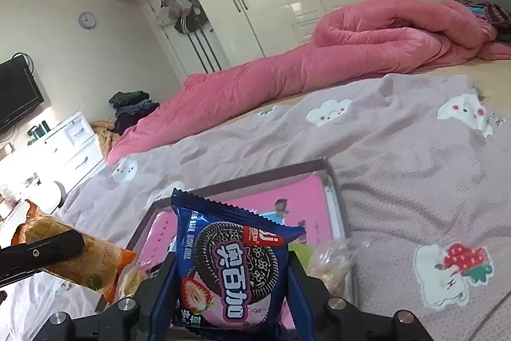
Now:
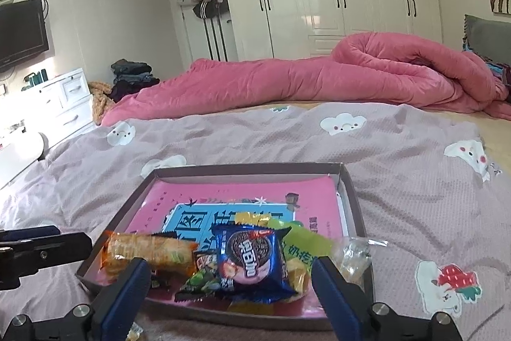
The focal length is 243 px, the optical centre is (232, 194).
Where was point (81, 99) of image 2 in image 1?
[87, 141]
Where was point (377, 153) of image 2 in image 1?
[365, 135]
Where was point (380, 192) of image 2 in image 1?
[368, 179]
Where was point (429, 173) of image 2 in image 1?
[423, 144]
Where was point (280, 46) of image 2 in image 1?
[268, 42]
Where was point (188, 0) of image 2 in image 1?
[167, 19]
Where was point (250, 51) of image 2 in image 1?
[241, 53]
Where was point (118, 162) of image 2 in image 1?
[125, 199]
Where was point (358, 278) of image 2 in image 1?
[337, 284]
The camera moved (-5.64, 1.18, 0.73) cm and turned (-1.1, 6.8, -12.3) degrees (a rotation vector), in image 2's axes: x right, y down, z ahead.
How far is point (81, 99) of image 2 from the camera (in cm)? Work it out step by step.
Same point in image 1: (87, 141)
Lens distortion: too large to triangulate
Estimated depth ≈ 137.6 cm
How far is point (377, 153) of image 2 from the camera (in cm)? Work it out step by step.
Same point in image 1: (365, 135)
Lens distortion: too large to triangulate
Estimated depth ≈ 34.5 cm
